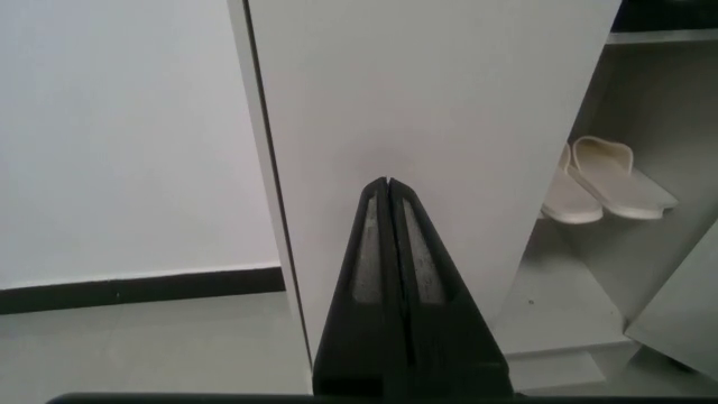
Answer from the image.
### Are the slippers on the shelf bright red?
No, they're a pale cream colour.

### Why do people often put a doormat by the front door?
It lets people wipe dirt and water off their shoes before coming inside.

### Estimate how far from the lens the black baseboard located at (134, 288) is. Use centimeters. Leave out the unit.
69.0

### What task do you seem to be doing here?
Possibly opening or closing a cabinet door.

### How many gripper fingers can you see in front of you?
Two.

